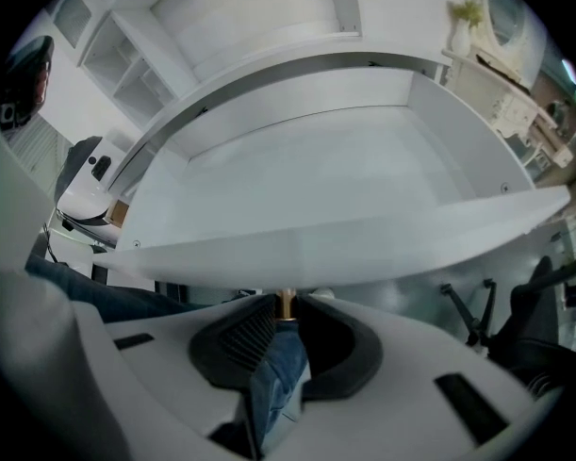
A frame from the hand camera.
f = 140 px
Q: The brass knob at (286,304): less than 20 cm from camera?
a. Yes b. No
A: a
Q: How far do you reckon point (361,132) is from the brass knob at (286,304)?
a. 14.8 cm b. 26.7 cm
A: b
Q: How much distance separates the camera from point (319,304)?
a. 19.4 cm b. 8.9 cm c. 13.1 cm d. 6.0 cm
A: b
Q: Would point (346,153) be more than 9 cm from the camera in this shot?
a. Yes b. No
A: a
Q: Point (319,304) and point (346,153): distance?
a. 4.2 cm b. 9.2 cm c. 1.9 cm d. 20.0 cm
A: d
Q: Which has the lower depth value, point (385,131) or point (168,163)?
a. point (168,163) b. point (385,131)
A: b
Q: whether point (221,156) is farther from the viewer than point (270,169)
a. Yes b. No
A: a
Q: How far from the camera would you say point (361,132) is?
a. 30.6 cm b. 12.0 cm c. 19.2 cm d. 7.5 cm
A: c
